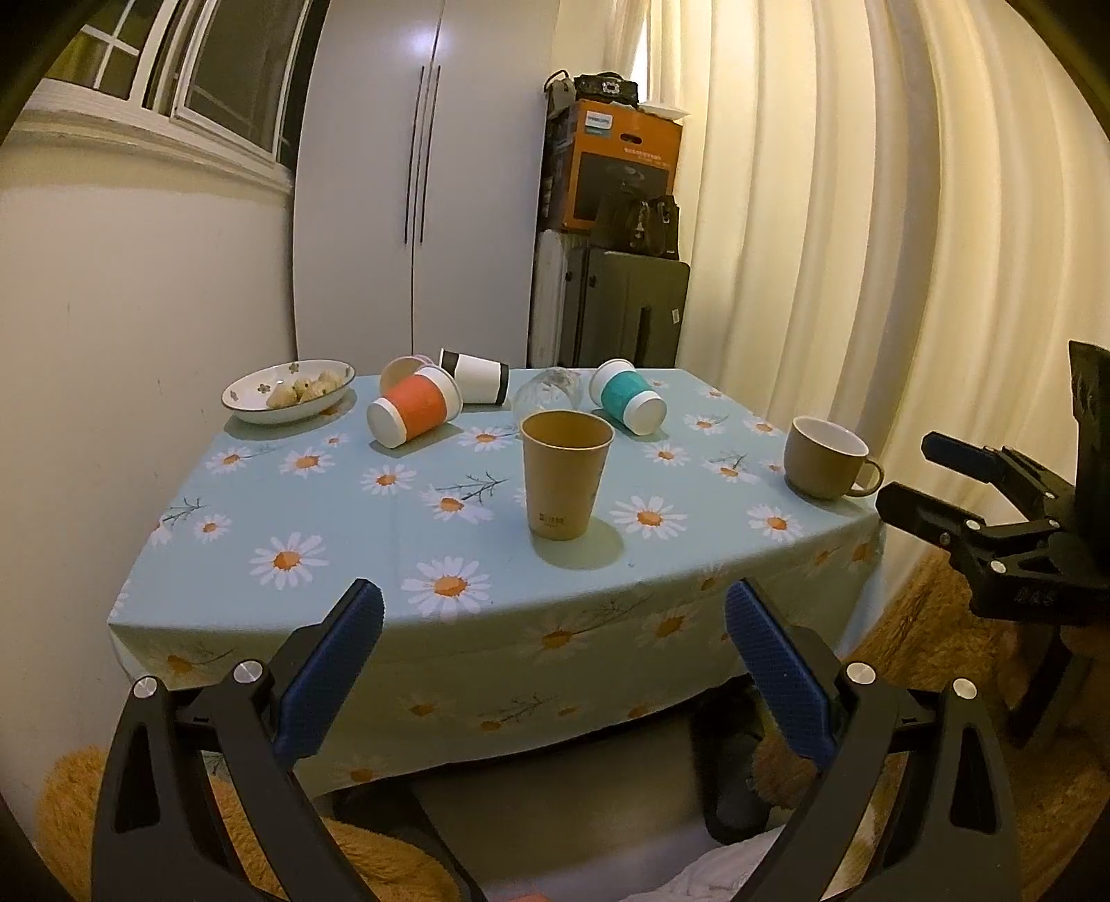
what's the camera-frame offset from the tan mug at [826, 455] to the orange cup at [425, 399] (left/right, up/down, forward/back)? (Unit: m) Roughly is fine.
Left by 0.42 m, then up by 0.06 m, then forward by 0.05 m
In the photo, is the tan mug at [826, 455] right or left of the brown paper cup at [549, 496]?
Right
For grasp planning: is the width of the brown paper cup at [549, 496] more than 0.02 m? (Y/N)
Y
